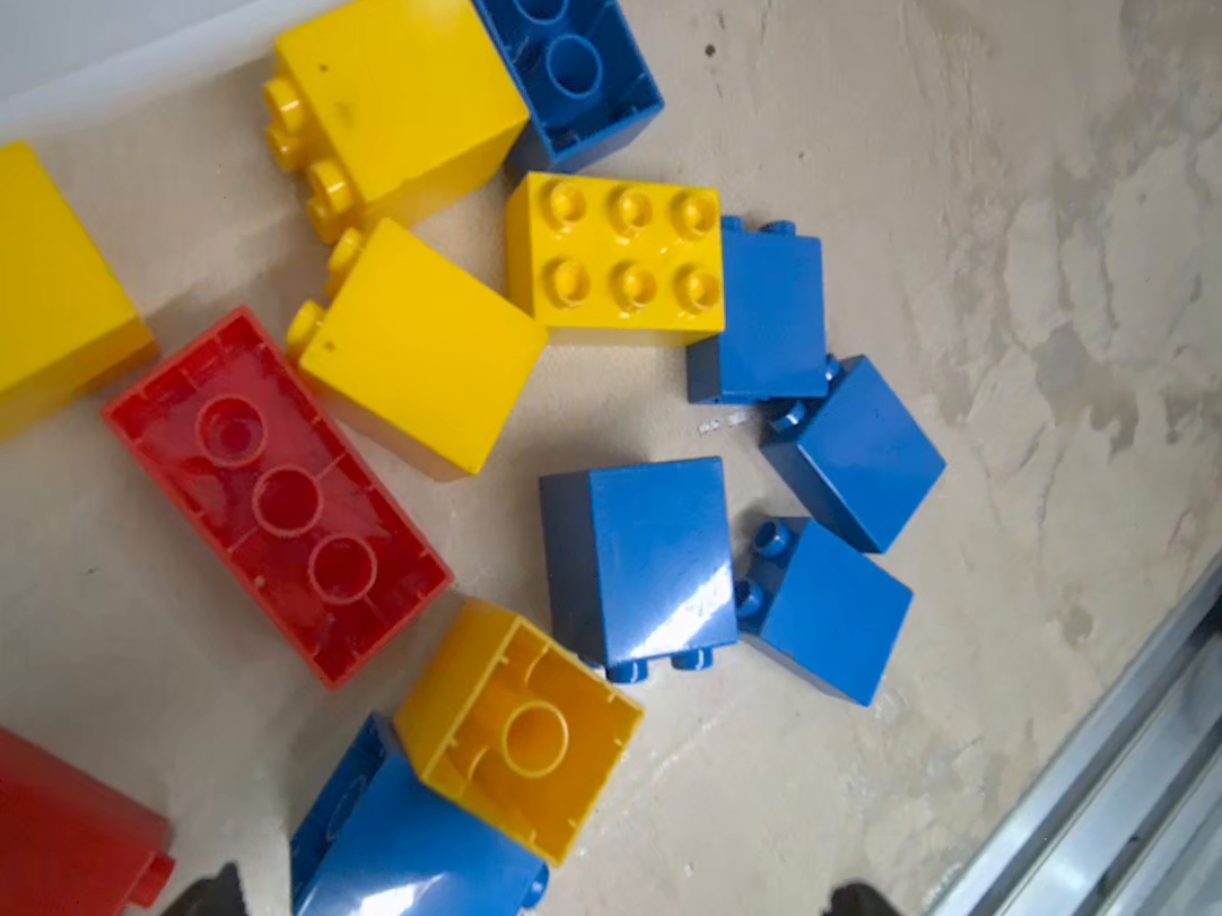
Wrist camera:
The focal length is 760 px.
| the blue brick at 639,548 grasp width (m) | 0.041 |
